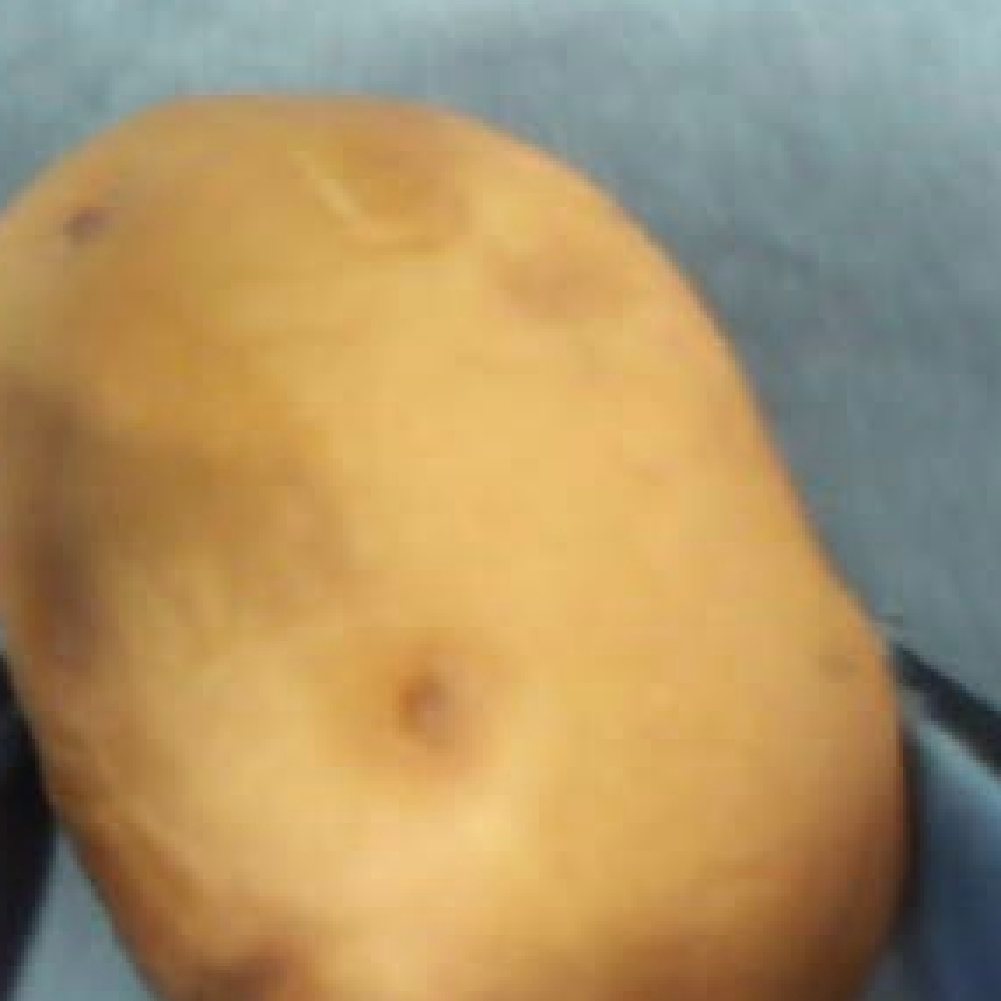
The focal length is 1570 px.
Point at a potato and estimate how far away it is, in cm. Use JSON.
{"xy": [449, 673], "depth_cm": 8.7}
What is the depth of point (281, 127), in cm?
10.9
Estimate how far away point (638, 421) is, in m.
0.097
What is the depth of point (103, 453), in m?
0.096
